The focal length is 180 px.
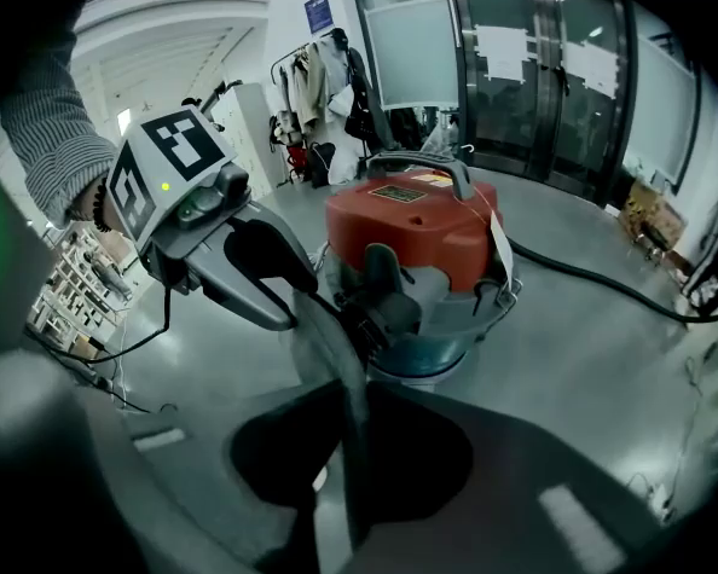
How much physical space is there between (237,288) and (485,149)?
94.17 inches

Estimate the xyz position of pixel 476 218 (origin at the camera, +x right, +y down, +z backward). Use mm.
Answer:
(115, -68, -155)

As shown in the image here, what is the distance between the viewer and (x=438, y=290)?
6.49 inches

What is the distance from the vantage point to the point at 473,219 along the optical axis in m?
0.153

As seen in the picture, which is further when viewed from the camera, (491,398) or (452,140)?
(452,140)

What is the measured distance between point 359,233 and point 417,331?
11.5 cm

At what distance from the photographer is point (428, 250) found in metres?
0.147

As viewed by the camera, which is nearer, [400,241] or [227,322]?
[400,241]

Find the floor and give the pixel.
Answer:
[597,335]

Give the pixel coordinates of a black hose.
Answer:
(623, 290)

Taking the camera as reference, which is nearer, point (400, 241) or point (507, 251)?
point (400, 241)

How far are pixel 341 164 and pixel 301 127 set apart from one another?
2.001 feet

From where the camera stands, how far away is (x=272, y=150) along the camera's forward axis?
1884 millimetres

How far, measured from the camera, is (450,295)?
177 mm

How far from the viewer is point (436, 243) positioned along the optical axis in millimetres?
144

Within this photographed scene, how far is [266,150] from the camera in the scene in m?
2.097

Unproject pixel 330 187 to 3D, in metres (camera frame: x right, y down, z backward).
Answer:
(-0.277, -0.978, -1.663)

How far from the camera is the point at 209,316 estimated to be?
2.357 ft

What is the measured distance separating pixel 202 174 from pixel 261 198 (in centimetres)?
241.5
